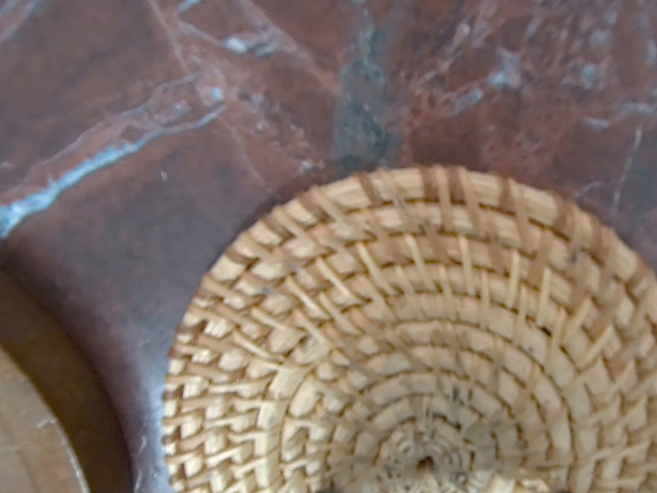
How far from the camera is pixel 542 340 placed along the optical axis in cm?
7.9

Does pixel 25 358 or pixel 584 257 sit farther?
pixel 25 358

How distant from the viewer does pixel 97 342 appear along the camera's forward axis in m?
0.105

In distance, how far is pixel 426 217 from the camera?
0.256ft

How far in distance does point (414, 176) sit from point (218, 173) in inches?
1.36

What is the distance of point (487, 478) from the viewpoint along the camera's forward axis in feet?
0.295

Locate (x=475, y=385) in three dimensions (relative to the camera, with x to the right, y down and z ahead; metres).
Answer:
(0.028, 0.024, 0.085)

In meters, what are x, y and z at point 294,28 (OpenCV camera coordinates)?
(-0.005, -0.033, 0.079)

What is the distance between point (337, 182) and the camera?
0.084 m

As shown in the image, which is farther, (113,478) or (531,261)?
(113,478)

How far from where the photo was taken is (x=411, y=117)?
0.078 m

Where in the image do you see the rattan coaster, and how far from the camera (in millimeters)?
(436,343), 84 millimeters

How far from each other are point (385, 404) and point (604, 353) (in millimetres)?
42

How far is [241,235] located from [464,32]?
49 mm

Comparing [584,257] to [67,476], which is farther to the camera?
[67,476]

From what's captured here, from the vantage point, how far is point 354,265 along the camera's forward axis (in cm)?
8.3

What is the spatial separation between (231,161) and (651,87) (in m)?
0.072

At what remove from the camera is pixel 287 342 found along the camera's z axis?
3.57 inches
